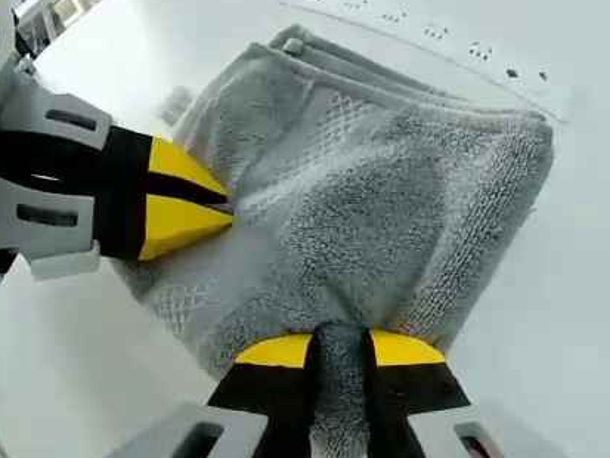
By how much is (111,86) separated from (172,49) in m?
0.073

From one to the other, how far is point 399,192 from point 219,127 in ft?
0.325

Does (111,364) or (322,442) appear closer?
(322,442)

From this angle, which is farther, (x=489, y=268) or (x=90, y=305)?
(x=90, y=305)

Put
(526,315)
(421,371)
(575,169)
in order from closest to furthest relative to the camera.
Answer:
(421,371)
(526,315)
(575,169)

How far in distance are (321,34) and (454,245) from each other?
209mm

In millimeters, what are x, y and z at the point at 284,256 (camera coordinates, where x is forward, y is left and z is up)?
(125, 8, -11)

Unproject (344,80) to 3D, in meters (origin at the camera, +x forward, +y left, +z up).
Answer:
(0.144, -0.019, 0.075)

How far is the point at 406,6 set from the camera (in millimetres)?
228

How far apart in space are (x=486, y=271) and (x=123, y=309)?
185mm

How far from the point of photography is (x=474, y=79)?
184 mm

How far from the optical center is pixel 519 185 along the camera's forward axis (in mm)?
93

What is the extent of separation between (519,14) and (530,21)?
0.052 feet

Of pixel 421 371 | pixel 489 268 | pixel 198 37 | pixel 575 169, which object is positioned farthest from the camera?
pixel 198 37

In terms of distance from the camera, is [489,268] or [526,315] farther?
[526,315]

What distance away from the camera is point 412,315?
10.8cm

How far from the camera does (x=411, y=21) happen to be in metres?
0.217

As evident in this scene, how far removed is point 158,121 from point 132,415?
0.201 m

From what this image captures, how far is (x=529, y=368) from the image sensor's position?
11.5 centimetres

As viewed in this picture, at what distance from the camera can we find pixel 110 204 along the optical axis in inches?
4.26

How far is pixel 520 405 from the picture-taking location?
0.109m

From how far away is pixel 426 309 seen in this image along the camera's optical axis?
0.346 feet

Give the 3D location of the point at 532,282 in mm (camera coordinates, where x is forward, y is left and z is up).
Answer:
(130, -117, -32)
